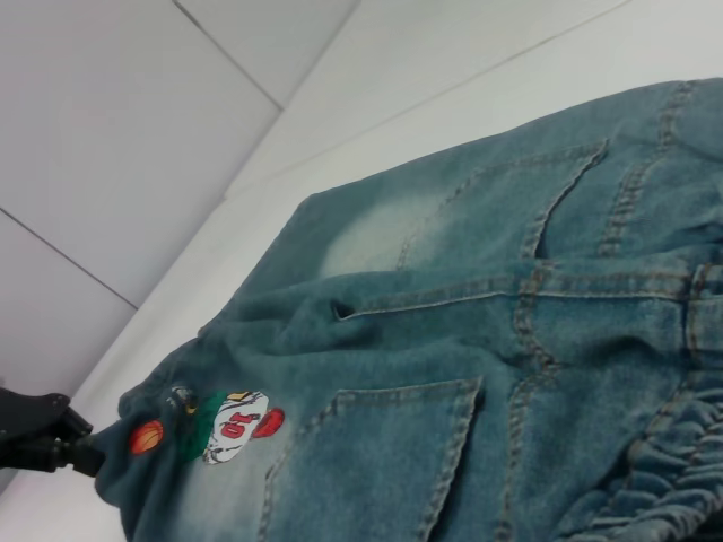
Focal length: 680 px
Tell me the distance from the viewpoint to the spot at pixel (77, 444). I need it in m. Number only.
0.479
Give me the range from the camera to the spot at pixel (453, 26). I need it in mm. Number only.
737
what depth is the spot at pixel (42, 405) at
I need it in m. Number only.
0.490
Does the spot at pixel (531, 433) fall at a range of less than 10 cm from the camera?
No.
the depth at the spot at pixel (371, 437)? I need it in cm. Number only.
35.5
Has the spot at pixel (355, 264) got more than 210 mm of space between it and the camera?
Yes.
